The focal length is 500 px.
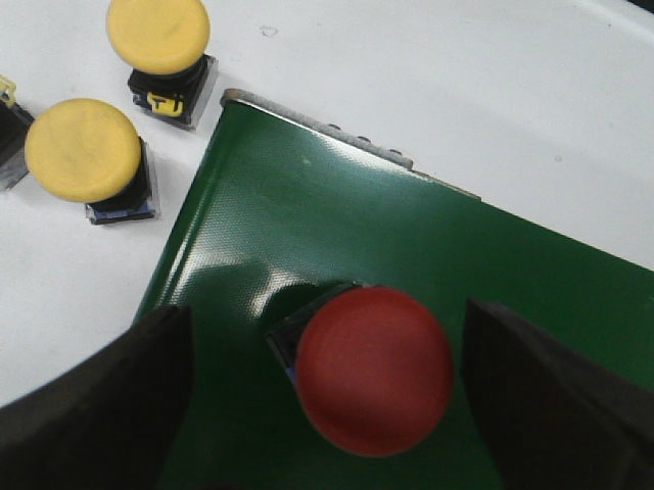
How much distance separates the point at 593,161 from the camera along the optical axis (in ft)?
0.984

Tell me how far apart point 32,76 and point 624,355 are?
0.989 feet

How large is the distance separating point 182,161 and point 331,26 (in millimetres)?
112

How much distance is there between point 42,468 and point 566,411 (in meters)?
0.074

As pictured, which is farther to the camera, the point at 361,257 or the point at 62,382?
the point at 361,257

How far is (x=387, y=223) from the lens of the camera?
0.199 m

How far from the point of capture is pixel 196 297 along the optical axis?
18.4 centimetres

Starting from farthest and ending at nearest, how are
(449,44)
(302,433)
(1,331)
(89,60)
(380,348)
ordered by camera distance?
(449,44) → (89,60) → (1,331) → (302,433) → (380,348)

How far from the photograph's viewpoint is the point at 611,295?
8.33 inches

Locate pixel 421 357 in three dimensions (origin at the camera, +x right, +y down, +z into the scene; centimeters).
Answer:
(2.2, 3.1, 11.5)

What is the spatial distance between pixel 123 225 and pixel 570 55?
275mm

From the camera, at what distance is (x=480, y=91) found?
0.961 feet

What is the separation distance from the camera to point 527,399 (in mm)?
90

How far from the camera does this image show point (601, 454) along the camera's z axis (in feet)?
0.228

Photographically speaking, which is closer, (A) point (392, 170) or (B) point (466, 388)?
(B) point (466, 388)

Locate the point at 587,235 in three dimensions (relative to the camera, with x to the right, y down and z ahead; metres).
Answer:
(0.151, 0.007, 0.294)

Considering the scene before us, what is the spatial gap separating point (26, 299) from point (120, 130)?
0.369 feet

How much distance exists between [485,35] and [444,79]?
3.9 cm

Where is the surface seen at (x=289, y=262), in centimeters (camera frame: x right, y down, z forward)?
(-1.5, 1.5, 19.1)

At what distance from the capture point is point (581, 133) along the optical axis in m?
0.301

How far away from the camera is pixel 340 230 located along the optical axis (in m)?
0.196

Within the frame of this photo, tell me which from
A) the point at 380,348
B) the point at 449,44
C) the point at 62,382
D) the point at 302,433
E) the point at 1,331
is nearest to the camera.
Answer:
the point at 62,382

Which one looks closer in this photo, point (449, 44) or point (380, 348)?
point (380, 348)
